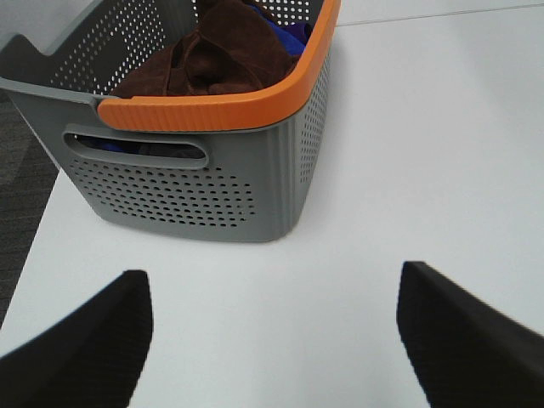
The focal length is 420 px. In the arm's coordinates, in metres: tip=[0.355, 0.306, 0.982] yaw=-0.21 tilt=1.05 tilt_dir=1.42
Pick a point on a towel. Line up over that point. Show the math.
Towel: at (213, 55)
Where the gripper would land: below the image
Offset right in the image ≈ -0.072 m
Offset up in the image ≈ 0.350 m
Image right, in the arm's axes = (cos(yaw), sin(yaw)) = (cos(-0.21), sin(-0.21)) = (0.978, -0.208)
Image up, in the arm's axes = (-sin(yaw), cos(yaw)) = (0.208, 0.978)
Move = offset right * image right + offset up * image up = -0.072 * (0.978, -0.208) + 0.350 * (0.208, 0.978) = (0.002, 0.357) m
Target = tip + move = (0.355, 0.306) + (0.002, 0.357) = (0.357, 0.663) m
Distance to move = sqrt(0.002^2 + 0.357^2) = 0.357 m
Lined up before moving (within 0.02 m)? 0.357 >= 0.02, so no
